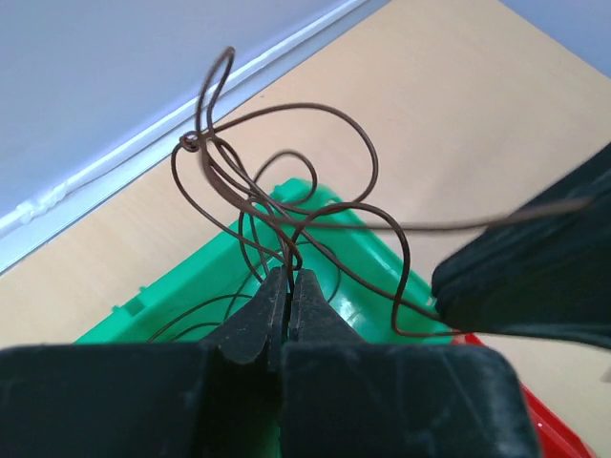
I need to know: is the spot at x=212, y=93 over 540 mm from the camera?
No.

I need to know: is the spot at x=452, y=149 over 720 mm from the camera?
No.

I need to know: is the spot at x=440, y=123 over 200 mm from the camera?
Yes.

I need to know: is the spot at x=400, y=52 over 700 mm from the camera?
No.

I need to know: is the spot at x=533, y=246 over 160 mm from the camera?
No.

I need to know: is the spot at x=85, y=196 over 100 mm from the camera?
Yes.

